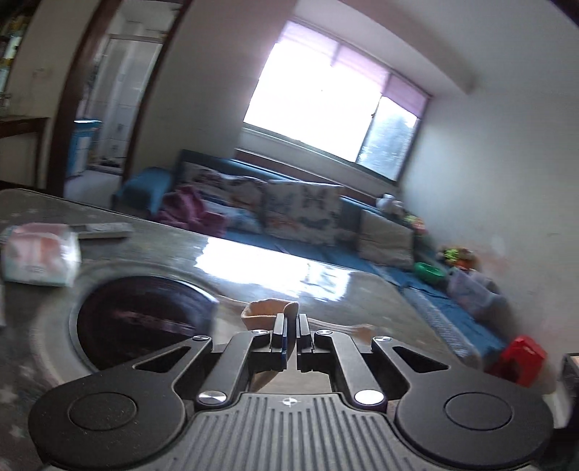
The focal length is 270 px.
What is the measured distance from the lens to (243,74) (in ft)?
5.36

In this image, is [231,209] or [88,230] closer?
[88,230]

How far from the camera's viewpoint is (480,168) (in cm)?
197.9

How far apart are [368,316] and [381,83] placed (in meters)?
2.98

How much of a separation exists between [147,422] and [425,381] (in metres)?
0.07

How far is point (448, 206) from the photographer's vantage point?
7.691ft

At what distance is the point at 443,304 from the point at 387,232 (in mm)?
819

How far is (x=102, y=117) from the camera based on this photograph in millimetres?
2824

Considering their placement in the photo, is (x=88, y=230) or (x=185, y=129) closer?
(x=88, y=230)

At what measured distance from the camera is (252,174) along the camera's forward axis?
189.3 centimetres

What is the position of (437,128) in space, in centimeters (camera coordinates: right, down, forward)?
(171.6, -147.0, 254.1)

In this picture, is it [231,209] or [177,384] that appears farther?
[231,209]

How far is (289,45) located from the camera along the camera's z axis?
2.11 metres

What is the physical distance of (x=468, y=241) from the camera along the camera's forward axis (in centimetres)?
206.6

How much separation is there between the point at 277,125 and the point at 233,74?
981 mm

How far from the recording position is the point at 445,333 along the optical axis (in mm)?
1382

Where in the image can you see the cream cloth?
(267,308)

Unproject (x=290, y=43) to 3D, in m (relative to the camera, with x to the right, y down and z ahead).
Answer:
(0.004, -2.138, 2.100)
